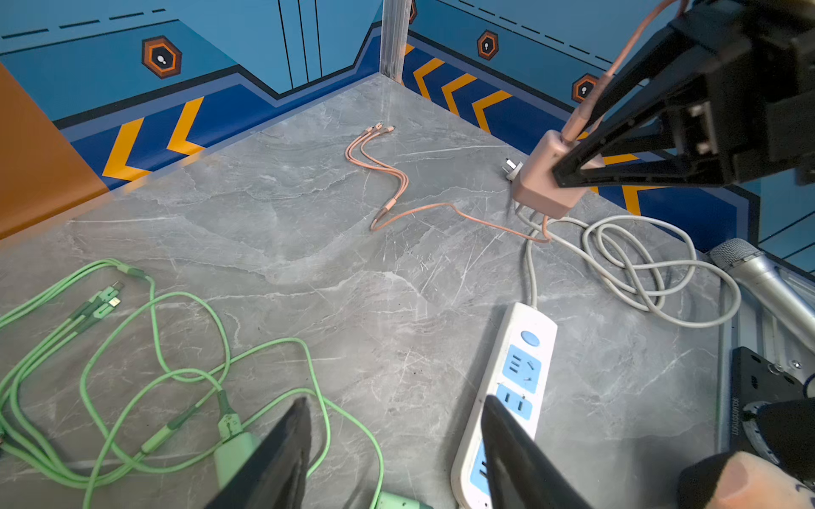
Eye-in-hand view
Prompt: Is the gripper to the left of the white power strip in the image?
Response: Yes.

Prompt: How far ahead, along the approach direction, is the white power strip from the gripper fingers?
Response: 13.7 cm.

